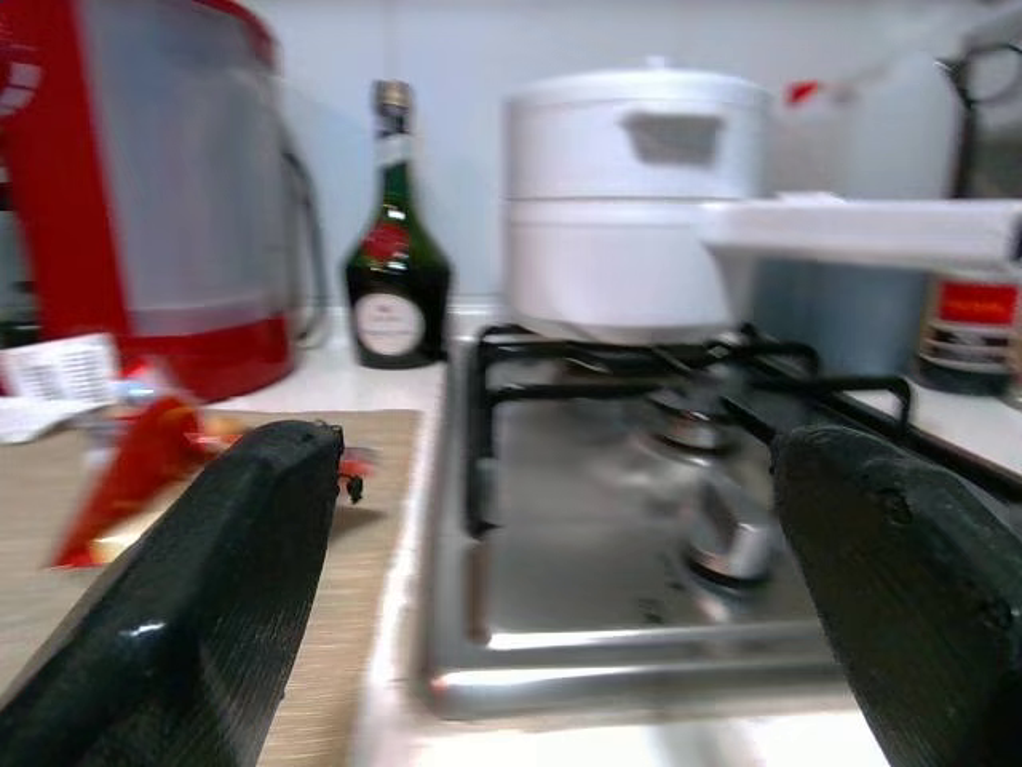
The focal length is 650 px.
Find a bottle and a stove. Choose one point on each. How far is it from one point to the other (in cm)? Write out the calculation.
Bottle: pixel (395, 270), depth ~ 54.7 cm
Stove: pixel (615, 606), depth ~ 20.5 cm
Offset across the image ~ 20.9 cm
Depth offset = 54.7 - 20.5 = 34.2 cm
Total distance = sqrt(offset across the image**2 + depth offset**2) = sqrt(20.9**2 + 34.2**2) = 40.1 cm
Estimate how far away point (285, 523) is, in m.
0.08
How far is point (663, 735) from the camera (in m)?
0.16
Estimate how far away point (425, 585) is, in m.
0.22
